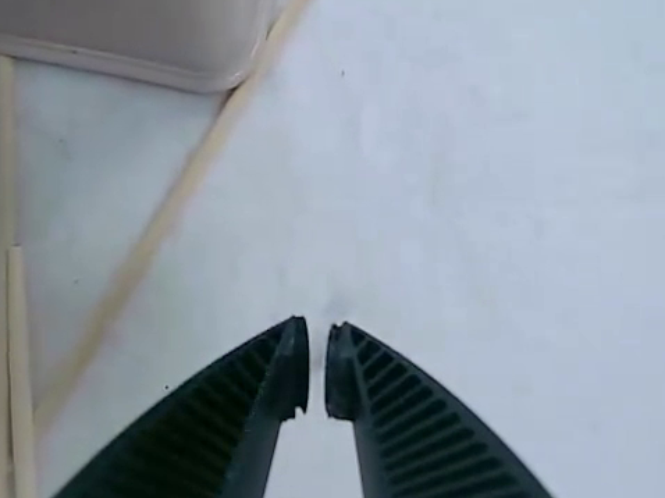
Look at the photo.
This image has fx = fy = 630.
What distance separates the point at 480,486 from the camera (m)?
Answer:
0.088 m.
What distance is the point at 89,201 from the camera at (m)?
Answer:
0.210 m.
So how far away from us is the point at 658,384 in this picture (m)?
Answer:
0.206 m.
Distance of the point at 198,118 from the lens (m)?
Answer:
0.217 m.
